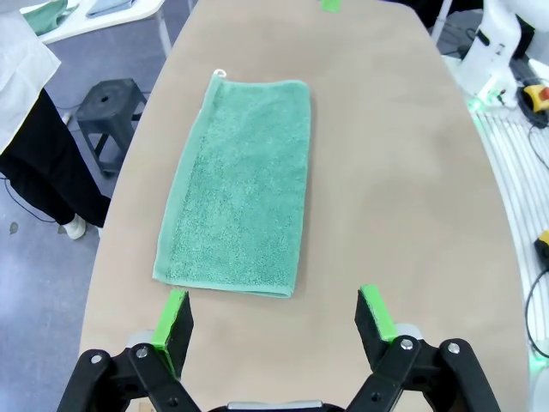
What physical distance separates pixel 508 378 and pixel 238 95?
0.59 meters

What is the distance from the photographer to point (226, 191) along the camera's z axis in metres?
0.41

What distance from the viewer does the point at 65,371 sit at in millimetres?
1054

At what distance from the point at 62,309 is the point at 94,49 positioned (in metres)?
2.20

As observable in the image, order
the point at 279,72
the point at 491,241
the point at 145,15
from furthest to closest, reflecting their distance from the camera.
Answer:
the point at 145,15 → the point at 279,72 → the point at 491,241

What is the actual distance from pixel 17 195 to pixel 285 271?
6.474ft

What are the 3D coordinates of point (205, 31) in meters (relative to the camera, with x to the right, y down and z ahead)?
(-0.154, -0.408, 0.610)

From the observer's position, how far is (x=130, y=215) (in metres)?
0.40

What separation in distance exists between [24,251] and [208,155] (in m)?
1.58

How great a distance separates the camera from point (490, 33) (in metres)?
0.54

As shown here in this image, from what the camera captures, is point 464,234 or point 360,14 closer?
point 464,234

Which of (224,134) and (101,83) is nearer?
(224,134)

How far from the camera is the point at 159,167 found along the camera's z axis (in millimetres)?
436

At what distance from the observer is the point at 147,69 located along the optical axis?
75.76 inches

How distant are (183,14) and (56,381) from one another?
9.205 feet

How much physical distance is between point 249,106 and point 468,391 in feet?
1.58

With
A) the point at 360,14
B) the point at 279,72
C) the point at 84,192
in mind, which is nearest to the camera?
the point at 279,72

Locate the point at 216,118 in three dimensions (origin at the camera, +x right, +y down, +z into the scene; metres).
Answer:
(-0.091, -0.149, 0.473)

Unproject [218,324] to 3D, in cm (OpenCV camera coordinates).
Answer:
(-6.3, 12.8, 33.4)

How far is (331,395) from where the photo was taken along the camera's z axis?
0.967ft

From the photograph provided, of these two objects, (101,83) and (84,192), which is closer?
(84,192)

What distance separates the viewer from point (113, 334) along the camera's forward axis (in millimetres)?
326

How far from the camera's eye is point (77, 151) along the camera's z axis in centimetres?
95.5
